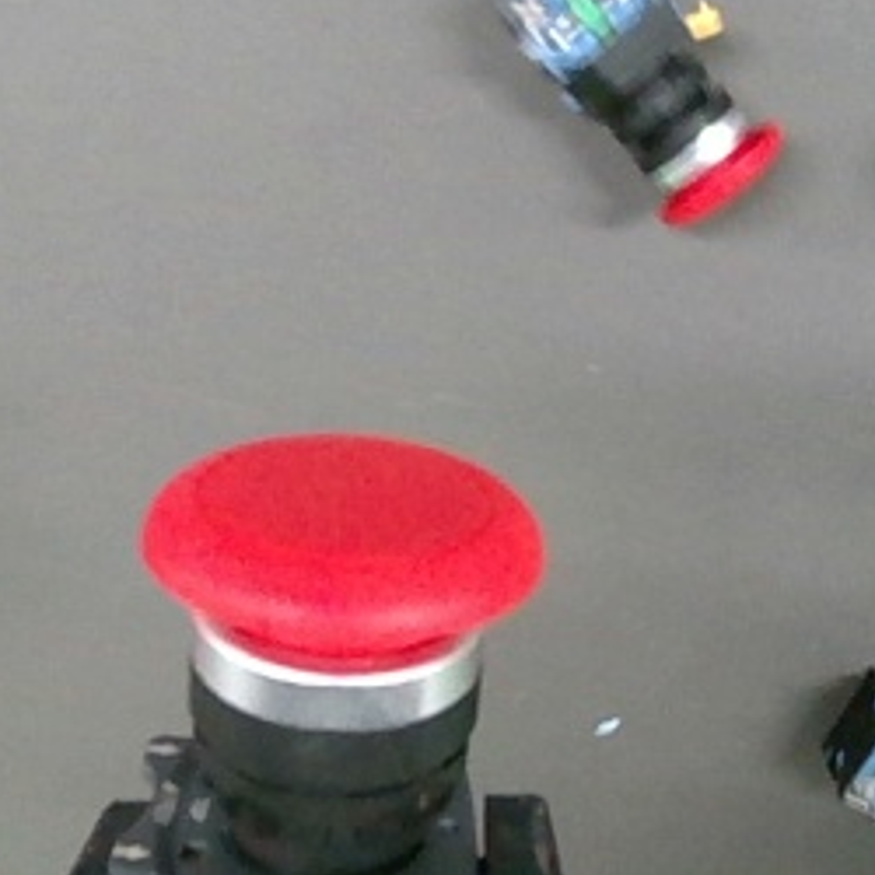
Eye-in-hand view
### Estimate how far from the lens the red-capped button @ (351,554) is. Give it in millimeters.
~131 mm

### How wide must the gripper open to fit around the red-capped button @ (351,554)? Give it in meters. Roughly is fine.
~0.04 m

